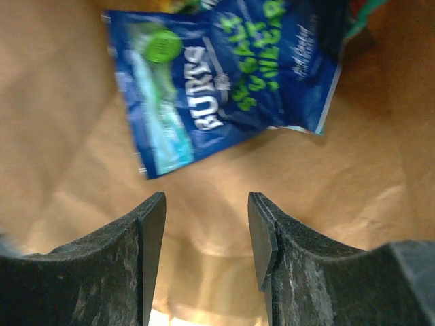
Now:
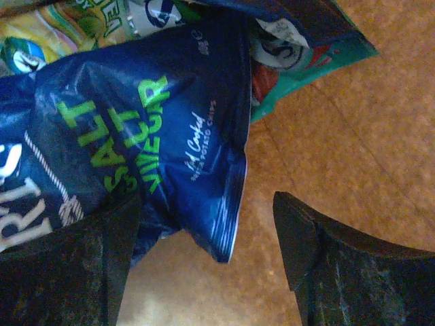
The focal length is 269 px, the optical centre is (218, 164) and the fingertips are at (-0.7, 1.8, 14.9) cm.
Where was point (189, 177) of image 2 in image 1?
[295, 78]
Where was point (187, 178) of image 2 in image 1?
[293, 80]
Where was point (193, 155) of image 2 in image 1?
[298, 58]
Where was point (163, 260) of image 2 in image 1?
[273, 146]
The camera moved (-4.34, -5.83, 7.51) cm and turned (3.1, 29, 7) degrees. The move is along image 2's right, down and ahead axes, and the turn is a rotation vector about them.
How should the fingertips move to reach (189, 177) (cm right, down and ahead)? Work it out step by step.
Match in image 1: (295, 78)
Lens distortion: small
With the camera's turn undone = (295, 78) rotated by (-3.1, -29, -7) degrees = (146, 94)
Disparity in y = 94 - 177 = -83 px
Pixels from centre = 94 - 164 = -70 px
Depth = (focal length * move down - pixels from centre * move ahead) / disparity = (269 * (-5.83) - (-70) * 7.51) / (-83) = (-1568.27 - (-525.7)) / (-83) = -1042.57 / (-83) = 12.6 cm
Right of the camera = (x - centre x) * depth / focal length = (189 - 218) * 12.6 / 269 = -1.4 cm
Down from the camera = (y - centre y) * depth / focal length = (177 - 164) * 12.6 / 269 = 0.6 cm
From the fingertips = (right, down, depth) - fingertips = (-1.4, 0.6, 12.6) - (-0.7, 1.8, 14.9) = (-0.7, -1.2, -2.3) cm
Is that point where the fingertips would close? no
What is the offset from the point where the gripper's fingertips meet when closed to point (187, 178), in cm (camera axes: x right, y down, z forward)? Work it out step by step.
Match in image 1: (293, 80)
Lens distortion: small
With the camera's turn undone = (293, 80) rotated by (-3.1, -29, -7) degrees = (144, 96)
Disparity in y = 96 - 178 = -82 px
Pixels from centre = 96 - 164 = -68 px
Depth = (focal length * move down - pixels from centre * move ahead) / disparity = (269 * (-5.83) - (-68) * 7.51) / (-82) = (-1568.27 - (-510.68)) / (-82) = -1057.59 / (-82) = 12.9 cm
Right of the camera = (x - centre x) * depth / focal length = (187 - 218) * 12.9 / 269 = -1.5 cm
Down from the camera = (y - centre y) * depth / focal length = (178 - 164) * 12.9 / 269 = 0.7 cm
From the fingertips = (right, down, depth) - fingertips = (-1.5, 0.7, 12.9) - (-0.7, 1.8, 14.9) = (-0.8, -1.1, -2.0) cm
Is that point where the fingertips would close? no
